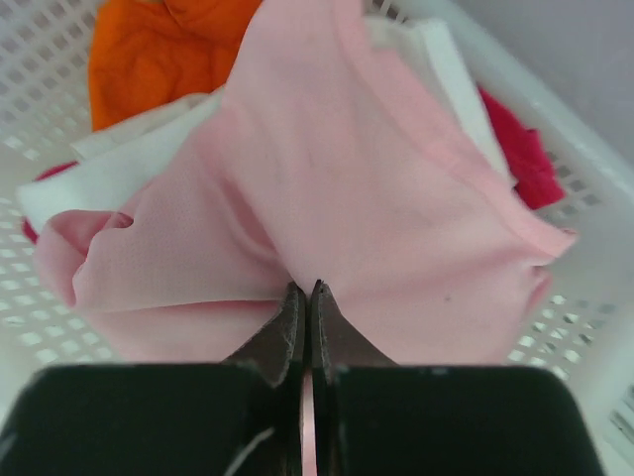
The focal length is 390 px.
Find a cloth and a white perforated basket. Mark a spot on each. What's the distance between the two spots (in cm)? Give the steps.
Cloth: at (538, 187), depth ≈ 20.1 cm
White perforated basket: at (578, 336), depth ≈ 24.4 cm
Gap across the image ≈ 10.2 cm
Depth gap = 24.4 − 20.1 = 4.3 cm
Straight-line distance = √(gap across the image² + depth gap²) = √(10.2² + 4.3²) = 11.1 cm
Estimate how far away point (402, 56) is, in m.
0.19
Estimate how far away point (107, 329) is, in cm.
14.9
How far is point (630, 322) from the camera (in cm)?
22.7
